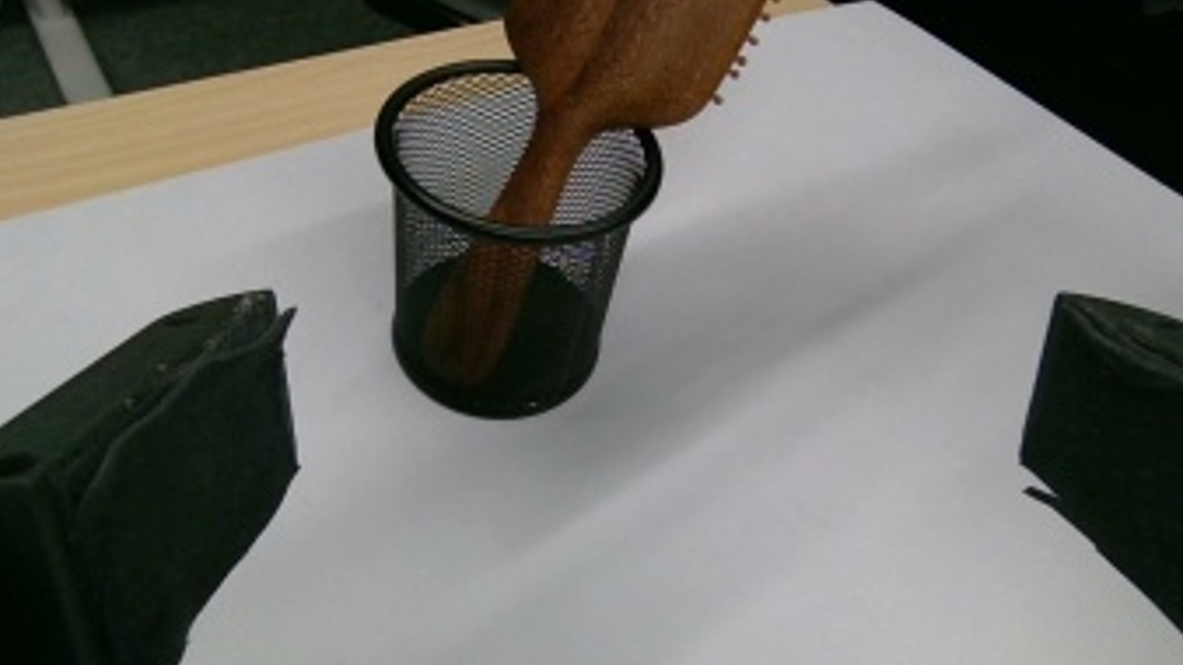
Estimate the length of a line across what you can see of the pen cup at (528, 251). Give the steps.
True size ≈ 7.3 cm
Opposite edges: (395, 204), (613, 281)
Size in the image = √((613 - 395)² + (281 - 204)²) = 231 px
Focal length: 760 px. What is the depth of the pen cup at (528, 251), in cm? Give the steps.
Depth = focal length × true size / size in the image = 760 × 7.3 / 231 = 24.0 cm
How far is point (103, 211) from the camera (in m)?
0.315
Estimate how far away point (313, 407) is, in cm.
27.3
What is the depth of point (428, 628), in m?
0.232
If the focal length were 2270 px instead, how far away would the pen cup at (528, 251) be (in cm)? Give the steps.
Depth = focal length × true size / size in the image = 2270 × 7.3 / 231 = 71.7 cm
